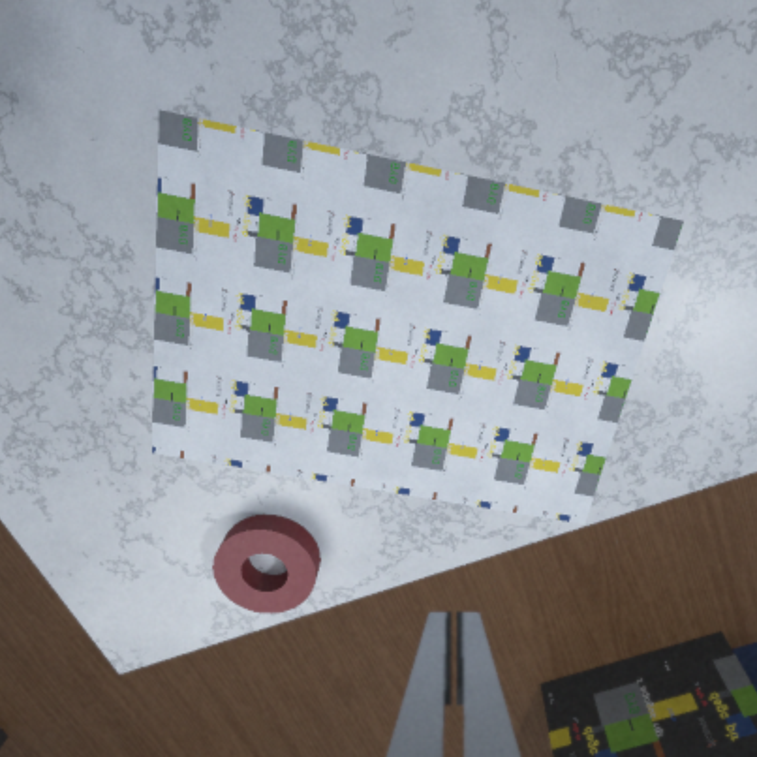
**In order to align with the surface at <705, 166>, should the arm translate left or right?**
Right, judging by the image.

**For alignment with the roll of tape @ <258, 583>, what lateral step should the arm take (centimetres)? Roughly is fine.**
Should be 14 centimetres left.

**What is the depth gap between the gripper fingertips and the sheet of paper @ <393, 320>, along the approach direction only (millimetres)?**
Approx. 276 millimetres.

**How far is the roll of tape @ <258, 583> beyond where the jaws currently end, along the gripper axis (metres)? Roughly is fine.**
Roughly 0.27 metres ahead of the tips.

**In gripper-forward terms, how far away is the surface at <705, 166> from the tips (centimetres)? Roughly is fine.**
That'd be 28 centimetres.

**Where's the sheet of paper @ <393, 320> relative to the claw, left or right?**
Left, that's it.

